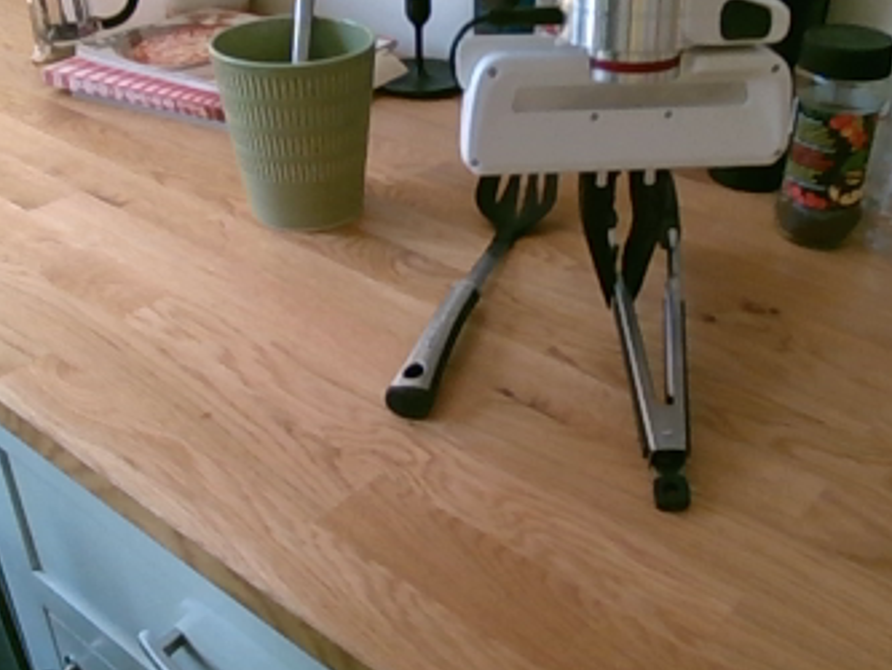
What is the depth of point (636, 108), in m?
0.62
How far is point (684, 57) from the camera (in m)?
0.61
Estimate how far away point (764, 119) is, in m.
0.63
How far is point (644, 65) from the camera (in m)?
0.60
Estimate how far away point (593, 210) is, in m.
0.65
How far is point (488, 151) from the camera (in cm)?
62.7
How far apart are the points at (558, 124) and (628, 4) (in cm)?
8.4
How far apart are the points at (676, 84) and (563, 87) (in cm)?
6.6
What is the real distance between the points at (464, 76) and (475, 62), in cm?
1.3
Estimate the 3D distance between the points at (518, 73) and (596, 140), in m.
0.06
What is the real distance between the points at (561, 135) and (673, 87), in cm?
7.1
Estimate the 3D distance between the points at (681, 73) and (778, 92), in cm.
5.8
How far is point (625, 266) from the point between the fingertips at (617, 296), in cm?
2.4
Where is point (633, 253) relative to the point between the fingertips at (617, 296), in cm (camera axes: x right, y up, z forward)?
0.7, 2.7, -2.5
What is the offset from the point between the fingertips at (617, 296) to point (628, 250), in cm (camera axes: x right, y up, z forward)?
0.3, 2.9, -2.6
